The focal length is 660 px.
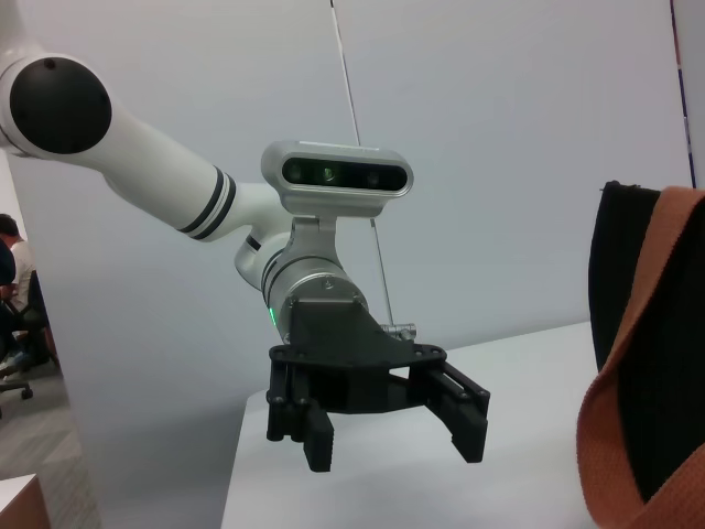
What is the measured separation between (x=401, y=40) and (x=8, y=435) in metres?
2.843

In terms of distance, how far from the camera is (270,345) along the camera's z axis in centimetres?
81.6

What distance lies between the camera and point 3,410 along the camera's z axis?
3.376m

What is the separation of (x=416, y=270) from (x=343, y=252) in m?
0.094

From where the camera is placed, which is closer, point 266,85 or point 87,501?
point 266,85

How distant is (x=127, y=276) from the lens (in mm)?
789

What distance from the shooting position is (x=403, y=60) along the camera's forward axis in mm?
784

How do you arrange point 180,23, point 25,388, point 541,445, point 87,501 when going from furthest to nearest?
point 25,388
point 87,501
point 180,23
point 541,445

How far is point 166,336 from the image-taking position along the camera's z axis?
802mm

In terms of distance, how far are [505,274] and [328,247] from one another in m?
0.415

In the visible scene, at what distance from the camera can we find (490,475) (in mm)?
489

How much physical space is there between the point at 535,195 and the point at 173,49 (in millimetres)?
459

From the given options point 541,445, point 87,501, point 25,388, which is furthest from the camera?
point 25,388

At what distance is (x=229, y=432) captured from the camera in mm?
822

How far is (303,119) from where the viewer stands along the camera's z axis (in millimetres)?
780

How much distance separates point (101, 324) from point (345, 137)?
363mm

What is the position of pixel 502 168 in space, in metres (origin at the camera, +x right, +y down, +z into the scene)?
(0.174, -0.120, 0.815)

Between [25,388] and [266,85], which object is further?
[25,388]

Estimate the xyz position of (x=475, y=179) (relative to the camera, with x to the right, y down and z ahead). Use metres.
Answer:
(0.140, -0.106, 0.813)

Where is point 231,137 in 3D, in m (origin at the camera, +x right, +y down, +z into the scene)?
(-0.148, -0.149, 0.775)

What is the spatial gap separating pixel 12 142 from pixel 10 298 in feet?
14.057

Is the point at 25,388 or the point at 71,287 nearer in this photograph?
the point at 71,287

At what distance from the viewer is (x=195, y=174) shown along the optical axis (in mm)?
493
